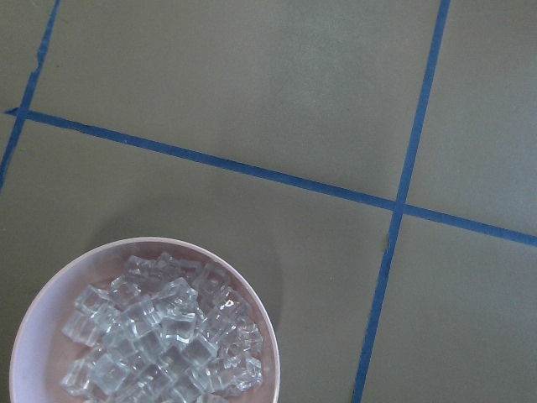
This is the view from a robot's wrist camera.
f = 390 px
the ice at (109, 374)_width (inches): 1.0
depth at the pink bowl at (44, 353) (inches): 12.6
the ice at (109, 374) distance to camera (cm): 31.9
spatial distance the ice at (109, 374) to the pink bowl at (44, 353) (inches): 2.3
